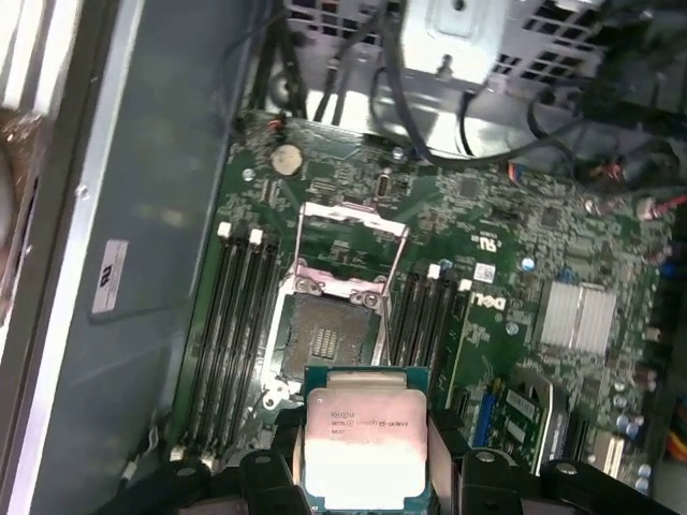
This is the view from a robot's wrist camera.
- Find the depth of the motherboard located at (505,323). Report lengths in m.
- 0.289 m
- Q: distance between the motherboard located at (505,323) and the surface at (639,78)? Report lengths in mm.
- 160 mm
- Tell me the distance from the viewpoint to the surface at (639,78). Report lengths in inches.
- 8.4 in
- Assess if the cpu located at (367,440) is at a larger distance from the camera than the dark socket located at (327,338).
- No
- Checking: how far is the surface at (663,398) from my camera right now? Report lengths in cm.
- 28.4 cm
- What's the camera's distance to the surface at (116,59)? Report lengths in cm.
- 13.9 cm
